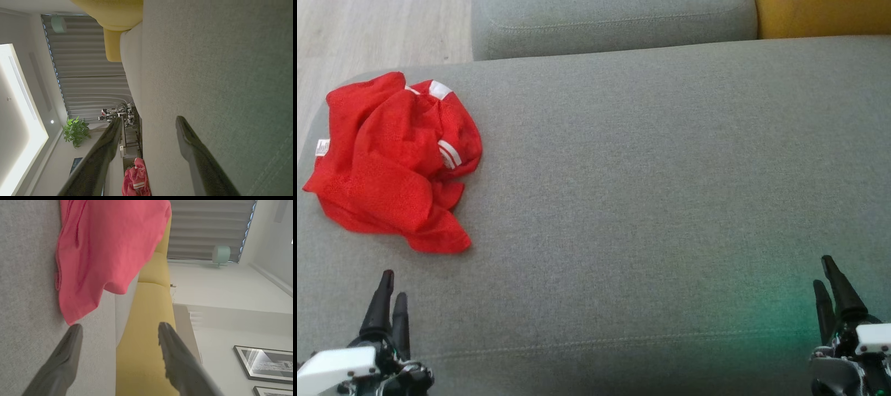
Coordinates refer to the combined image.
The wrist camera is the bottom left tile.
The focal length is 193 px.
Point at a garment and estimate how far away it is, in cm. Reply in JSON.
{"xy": [107, 233], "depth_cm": 17.1}
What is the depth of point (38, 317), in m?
0.172
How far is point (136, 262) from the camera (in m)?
0.205
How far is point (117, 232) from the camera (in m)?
0.172
